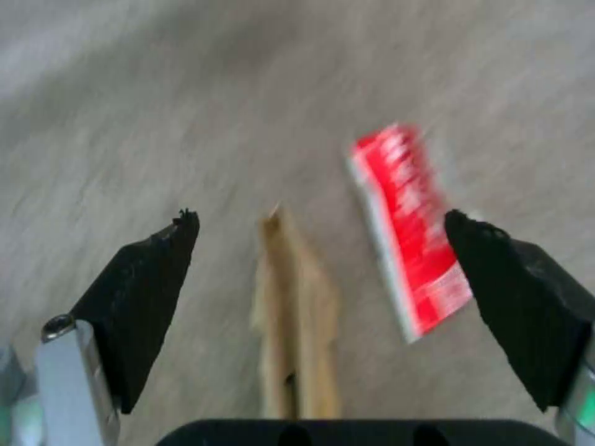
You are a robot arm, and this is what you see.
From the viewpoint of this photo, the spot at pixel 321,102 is 35.6 centimeters away.
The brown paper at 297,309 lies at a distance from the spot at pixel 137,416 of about 15.4 centimeters.
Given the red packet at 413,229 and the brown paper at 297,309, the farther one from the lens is the red packet.
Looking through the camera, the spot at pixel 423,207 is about 28.4 centimeters away.
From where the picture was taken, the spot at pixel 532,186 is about 31.5 centimeters away.
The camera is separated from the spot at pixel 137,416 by 25.5 centimeters.
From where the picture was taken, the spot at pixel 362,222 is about 30.5 centimeters away.
